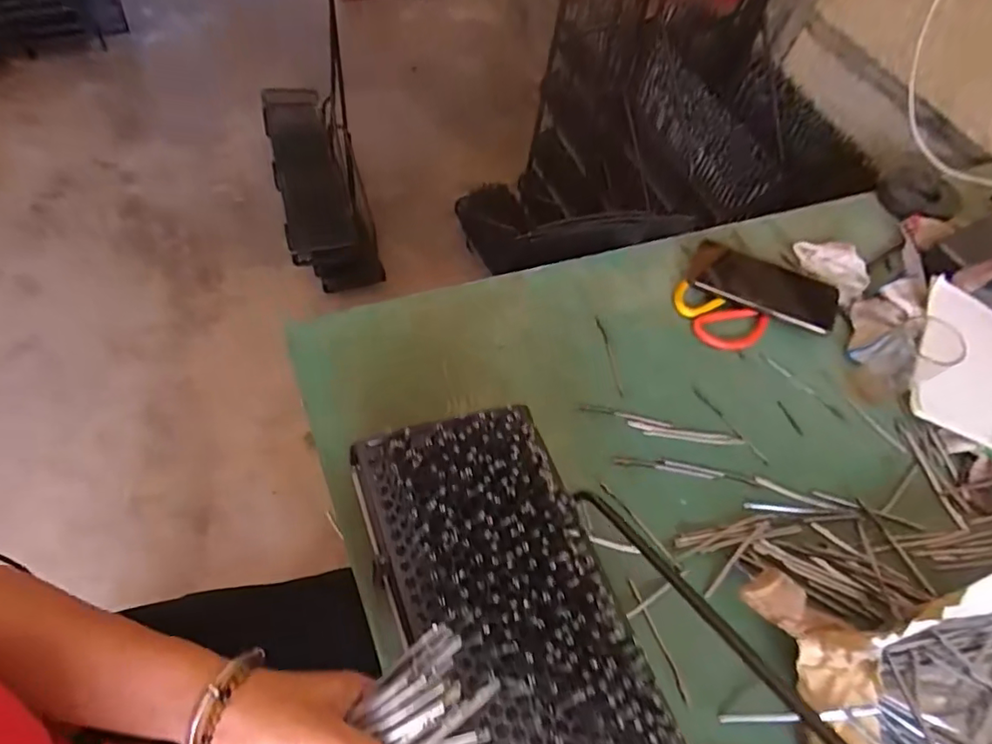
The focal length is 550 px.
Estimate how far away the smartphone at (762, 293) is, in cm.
62.6
